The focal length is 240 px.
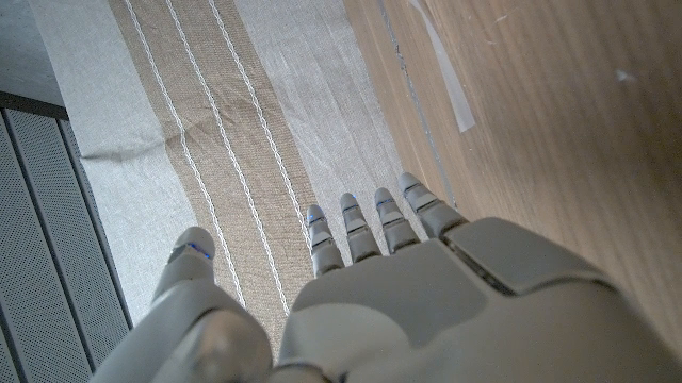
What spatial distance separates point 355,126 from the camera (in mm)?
584

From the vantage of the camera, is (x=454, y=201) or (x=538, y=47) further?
(x=454, y=201)

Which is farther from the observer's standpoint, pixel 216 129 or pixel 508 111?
pixel 216 129

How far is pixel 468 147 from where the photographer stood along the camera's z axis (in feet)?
0.712

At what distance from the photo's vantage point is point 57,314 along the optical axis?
3.396 feet

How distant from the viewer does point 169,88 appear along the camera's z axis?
64.6cm

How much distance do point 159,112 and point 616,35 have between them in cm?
82.9

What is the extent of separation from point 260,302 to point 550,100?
2.136 ft

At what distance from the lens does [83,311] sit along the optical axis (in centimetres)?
112.4

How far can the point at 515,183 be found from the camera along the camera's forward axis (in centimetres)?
16.9

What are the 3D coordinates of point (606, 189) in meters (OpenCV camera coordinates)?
(0.120, -0.003, 0.105)

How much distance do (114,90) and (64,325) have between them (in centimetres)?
104.5

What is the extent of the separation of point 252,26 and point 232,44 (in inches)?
2.59

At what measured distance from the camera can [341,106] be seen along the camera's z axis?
58.7 cm

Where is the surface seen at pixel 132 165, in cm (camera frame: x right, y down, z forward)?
(-55.5, -8.1, 64.9)

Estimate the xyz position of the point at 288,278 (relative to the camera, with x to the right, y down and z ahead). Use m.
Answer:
(-0.121, 0.189, 0.605)

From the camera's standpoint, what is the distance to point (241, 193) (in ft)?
2.032

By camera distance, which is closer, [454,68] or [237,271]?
[454,68]

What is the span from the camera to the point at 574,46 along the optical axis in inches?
3.83

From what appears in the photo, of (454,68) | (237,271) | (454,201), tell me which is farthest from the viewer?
(237,271)

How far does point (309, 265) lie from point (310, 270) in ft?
0.042

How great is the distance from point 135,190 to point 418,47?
76.6cm

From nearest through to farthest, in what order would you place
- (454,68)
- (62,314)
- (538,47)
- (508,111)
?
1. (538,47)
2. (508,111)
3. (454,68)
4. (62,314)
